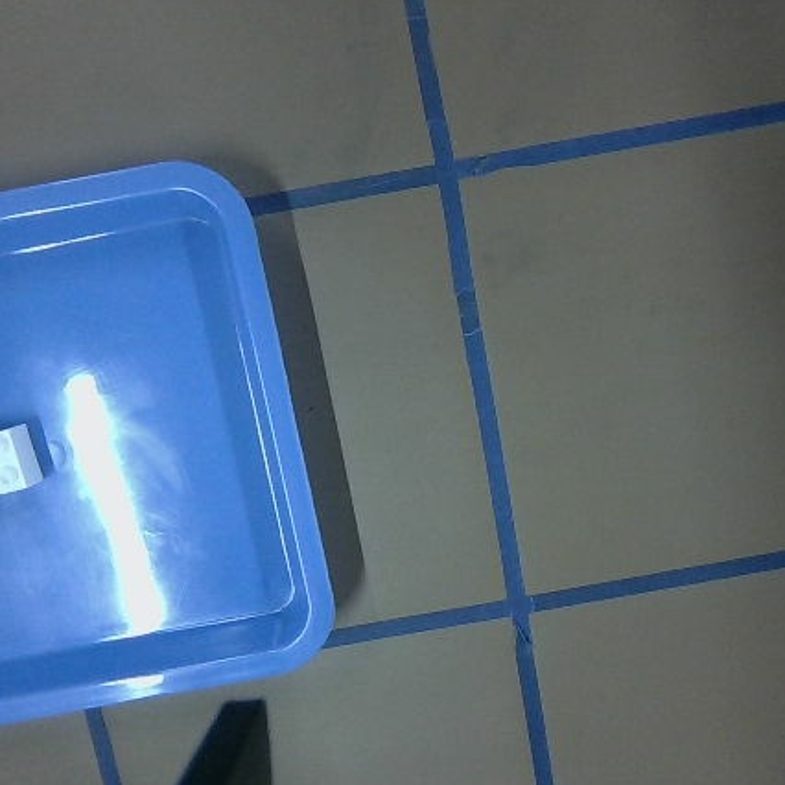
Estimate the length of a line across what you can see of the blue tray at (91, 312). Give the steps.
Actual span ≈ 26.1 cm
Edges: (14, 192), (105, 702)
Apparent span = √((105 - 14)² + (702 - 192)²) = 518 px
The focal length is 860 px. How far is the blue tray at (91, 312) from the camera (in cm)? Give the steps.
Distance = focal length × actual span / apparent span = 860 × 26.1 / 518 = 43.3 cm
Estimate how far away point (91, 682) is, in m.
0.453
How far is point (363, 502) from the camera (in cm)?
46.8
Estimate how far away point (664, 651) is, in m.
0.486
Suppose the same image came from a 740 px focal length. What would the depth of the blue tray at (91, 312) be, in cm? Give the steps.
Distance = focal length × actual span / apparent span = 740 × 26.1 / 518 = 37.3 cm
